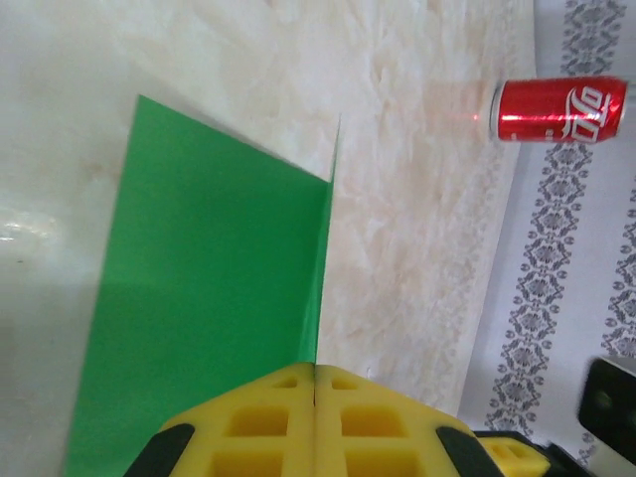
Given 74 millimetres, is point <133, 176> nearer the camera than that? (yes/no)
No

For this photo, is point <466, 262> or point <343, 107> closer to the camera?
Point <343, 107>

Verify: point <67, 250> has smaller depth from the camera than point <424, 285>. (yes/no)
Yes

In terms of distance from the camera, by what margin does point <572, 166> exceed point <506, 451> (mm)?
About 480 millimetres

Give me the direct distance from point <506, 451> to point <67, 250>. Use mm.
About 221 millimetres

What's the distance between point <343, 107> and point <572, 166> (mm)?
About 678 millimetres

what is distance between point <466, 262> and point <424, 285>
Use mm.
About 156 millimetres

